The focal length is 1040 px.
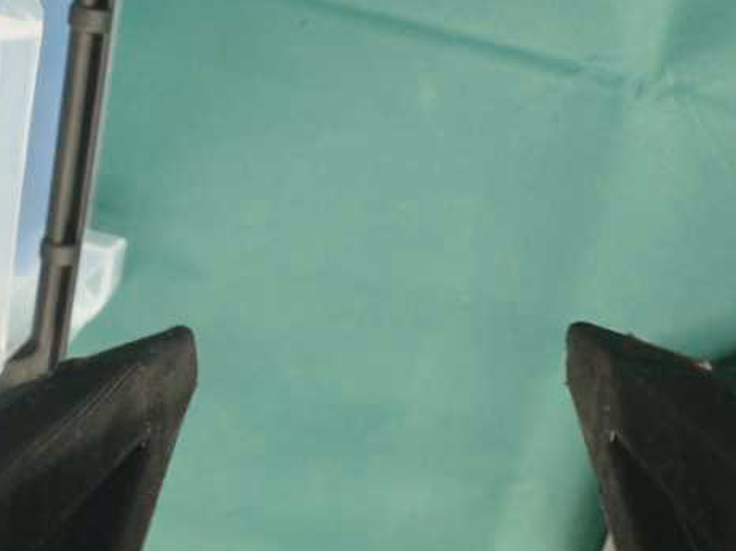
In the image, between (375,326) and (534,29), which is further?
(375,326)

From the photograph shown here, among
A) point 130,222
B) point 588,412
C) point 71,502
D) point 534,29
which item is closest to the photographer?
point 71,502

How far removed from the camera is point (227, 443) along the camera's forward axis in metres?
0.396

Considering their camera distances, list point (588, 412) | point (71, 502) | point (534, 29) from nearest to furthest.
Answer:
point (71, 502) → point (588, 412) → point (534, 29)

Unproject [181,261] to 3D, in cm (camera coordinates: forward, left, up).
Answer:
(37.4, 6.7, 0.5)

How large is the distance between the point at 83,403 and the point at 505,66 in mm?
253

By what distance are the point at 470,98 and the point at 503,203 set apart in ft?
0.124

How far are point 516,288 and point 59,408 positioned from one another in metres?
0.268

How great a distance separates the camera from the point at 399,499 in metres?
0.398

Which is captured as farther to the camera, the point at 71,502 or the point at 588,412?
the point at 588,412

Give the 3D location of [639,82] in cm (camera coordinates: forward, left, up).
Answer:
(33.9, -8.9, 6.3)

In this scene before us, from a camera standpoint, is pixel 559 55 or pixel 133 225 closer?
pixel 559 55

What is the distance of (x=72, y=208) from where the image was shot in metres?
0.266

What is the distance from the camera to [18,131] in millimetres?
203

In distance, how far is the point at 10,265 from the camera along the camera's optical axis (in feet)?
0.707

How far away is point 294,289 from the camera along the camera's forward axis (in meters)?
0.374

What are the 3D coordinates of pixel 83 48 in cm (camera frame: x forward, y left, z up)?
(25.2, 6.8, 5.4)

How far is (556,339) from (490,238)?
0.146 ft

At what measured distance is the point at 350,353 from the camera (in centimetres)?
38.0

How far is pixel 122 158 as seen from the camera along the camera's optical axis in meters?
0.364

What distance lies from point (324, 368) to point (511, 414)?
0.071m

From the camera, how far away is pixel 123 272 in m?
0.378

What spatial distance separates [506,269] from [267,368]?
96 millimetres
